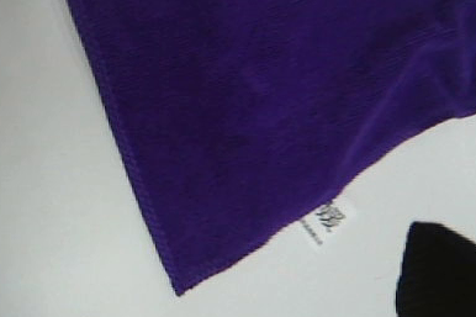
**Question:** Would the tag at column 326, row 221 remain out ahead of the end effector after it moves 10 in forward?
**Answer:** No.

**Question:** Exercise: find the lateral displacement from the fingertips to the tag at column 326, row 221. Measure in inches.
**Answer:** 3.0 to the right

